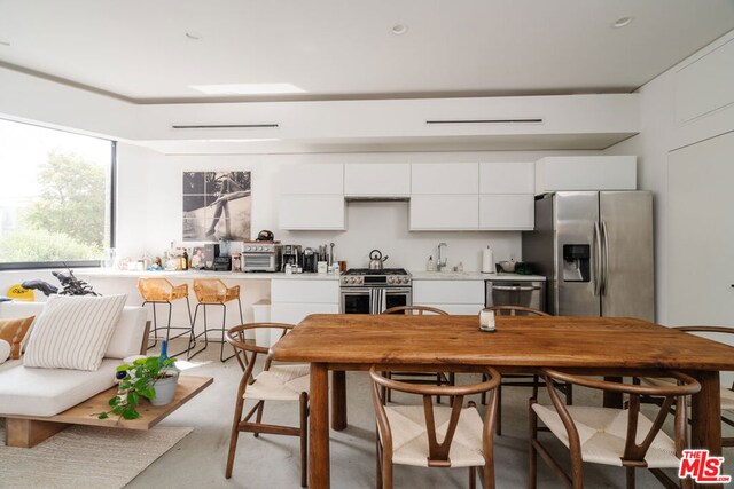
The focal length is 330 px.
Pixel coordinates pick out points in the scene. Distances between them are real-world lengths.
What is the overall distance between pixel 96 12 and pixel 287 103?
5.74 feet

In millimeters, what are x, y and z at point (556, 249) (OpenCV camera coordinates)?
(1959, 47, 3443)

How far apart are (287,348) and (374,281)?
2195 millimetres

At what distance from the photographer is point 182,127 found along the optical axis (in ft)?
13.0

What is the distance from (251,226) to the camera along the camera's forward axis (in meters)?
4.57

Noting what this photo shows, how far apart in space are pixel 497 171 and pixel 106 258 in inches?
198

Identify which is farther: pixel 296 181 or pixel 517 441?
pixel 296 181

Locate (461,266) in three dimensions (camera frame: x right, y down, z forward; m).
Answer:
(1.22, 0.28, 4.29)

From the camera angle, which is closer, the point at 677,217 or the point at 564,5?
the point at 564,5

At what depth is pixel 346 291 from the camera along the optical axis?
3750 millimetres

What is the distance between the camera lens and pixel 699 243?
9.74 feet

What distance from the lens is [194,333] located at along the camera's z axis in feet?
14.7

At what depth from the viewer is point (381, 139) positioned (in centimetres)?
390

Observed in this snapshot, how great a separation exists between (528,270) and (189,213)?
14.5 feet

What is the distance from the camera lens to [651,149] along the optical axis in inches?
137

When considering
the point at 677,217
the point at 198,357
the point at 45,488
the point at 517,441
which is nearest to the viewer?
the point at 45,488

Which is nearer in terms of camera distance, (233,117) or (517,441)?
(517,441)

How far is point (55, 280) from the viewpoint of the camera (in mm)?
3873

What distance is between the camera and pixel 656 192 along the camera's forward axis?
3.45 meters

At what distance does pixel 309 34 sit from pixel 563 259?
3220mm

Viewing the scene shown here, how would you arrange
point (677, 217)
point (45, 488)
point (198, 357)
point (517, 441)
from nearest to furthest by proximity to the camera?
point (45, 488), point (517, 441), point (677, 217), point (198, 357)

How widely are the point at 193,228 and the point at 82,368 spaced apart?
2.55m

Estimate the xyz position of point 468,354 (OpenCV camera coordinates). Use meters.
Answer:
(0.46, 0.50, 1.52)
